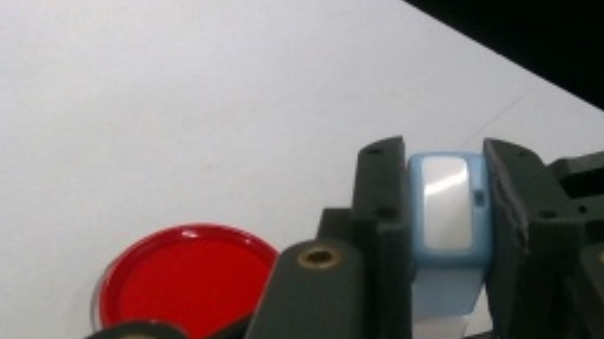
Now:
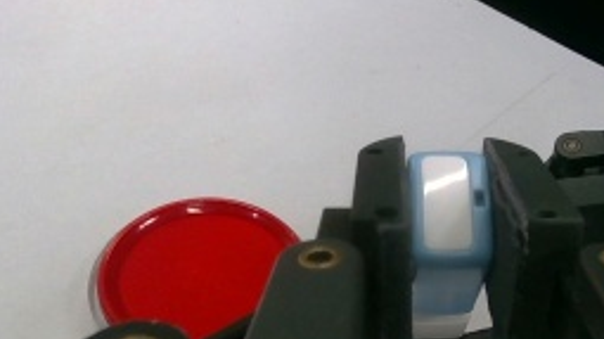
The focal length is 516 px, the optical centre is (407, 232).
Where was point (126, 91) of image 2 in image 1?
[116, 118]
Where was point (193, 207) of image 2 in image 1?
[188, 232]
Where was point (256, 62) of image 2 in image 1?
[240, 89]
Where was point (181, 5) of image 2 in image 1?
[165, 31]
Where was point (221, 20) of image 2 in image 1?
[205, 46]
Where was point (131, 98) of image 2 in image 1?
[121, 125]
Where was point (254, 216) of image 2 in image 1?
[246, 242]
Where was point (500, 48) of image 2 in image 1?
[470, 74]
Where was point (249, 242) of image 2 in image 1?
[242, 266]
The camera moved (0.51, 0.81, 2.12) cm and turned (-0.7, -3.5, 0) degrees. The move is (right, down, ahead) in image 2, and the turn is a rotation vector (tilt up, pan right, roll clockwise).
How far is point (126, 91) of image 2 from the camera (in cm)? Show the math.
Match in image 1: (116, 118)
Lens distortion: small
With the camera's turn undone = (116, 118) rotated by (0.7, 3.5, 0) degrees = (155, 115)
Disparity in x = 155 - 126 = 29 px
Pixels from centre = 155 - 407 = -252 px
Depth = (focal length × move right - pixels from centre × move ahead) / disparity = (516 × 0.51 - (-252) × 2.12) / 29 = (263.16 - (-534.24)) / 29 = 797.4 / 29 = 27.5 cm
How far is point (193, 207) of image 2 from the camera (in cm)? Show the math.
Match in image 1: (188, 232)
Lens distortion: small
With the camera's turn undone = (188, 232) rotated by (0.7, 3.5, 0) degrees = (224, 226)
Disparity in x = 224 - 193 = 31 px
Pixels from centre = 224 - 407 = -183 px
Depth = (focal length × move right - pixels from centre × move ahead) / disparity = (516 × 0.51 - (-183) × 2.12) / 31 = (263.16 - (-387.96)) / 31 = 651.12 / 31 = 21.0 cm
